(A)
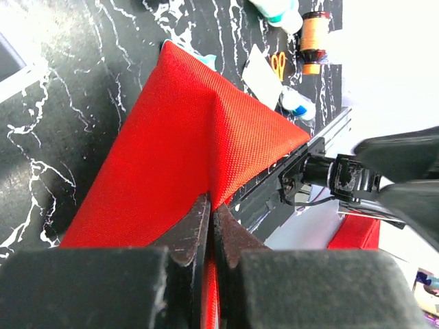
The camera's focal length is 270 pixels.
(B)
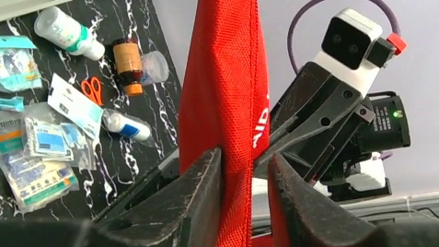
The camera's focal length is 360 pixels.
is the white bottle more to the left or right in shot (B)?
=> Left
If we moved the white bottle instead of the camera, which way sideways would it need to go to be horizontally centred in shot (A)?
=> Left
